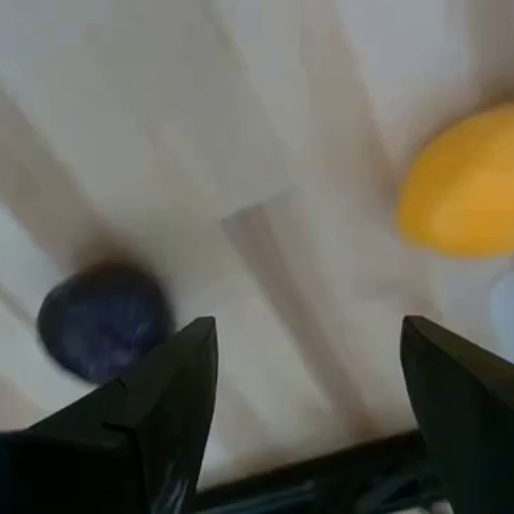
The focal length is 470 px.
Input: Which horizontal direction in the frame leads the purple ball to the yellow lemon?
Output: right
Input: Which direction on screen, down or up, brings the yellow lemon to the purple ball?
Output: down
